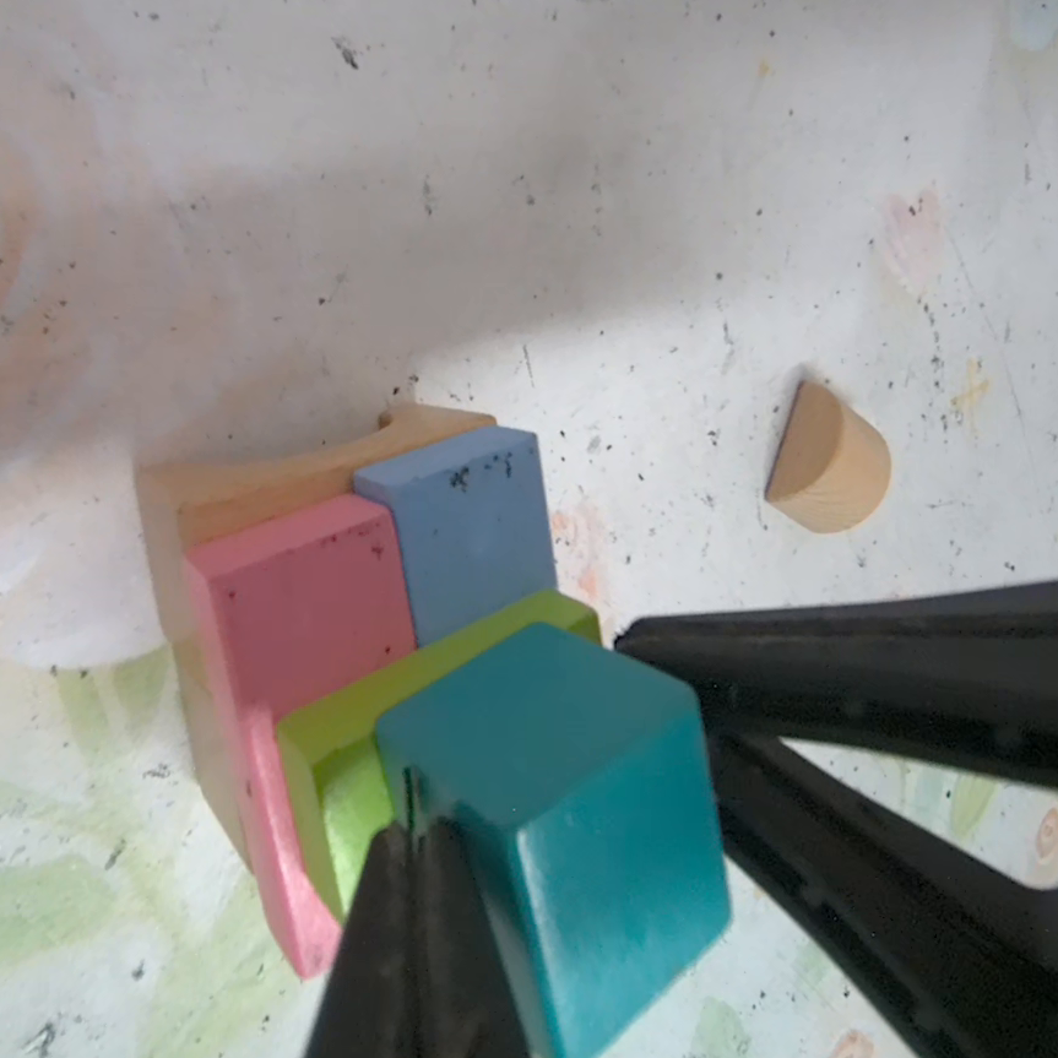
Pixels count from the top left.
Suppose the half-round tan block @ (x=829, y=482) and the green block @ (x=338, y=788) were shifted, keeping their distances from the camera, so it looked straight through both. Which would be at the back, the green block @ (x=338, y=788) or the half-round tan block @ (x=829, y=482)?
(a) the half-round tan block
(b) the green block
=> (a)
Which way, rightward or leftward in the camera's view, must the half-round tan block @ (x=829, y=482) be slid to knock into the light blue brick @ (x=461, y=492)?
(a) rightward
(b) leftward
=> (b)
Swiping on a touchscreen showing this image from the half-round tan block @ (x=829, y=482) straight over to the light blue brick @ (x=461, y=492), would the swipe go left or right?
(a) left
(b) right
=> (a)
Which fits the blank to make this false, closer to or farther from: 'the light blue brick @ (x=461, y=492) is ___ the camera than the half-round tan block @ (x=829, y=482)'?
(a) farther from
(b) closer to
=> (a)
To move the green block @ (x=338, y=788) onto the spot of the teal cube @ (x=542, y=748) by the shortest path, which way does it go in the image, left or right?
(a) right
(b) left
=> (a)
